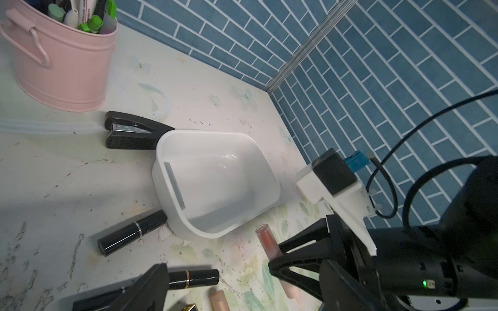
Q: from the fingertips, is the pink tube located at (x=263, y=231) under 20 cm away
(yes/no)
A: Yes
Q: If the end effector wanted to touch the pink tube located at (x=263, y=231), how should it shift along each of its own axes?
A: Right: 2.4 cm, down: 7.1 cm and forward: 9.1 cm
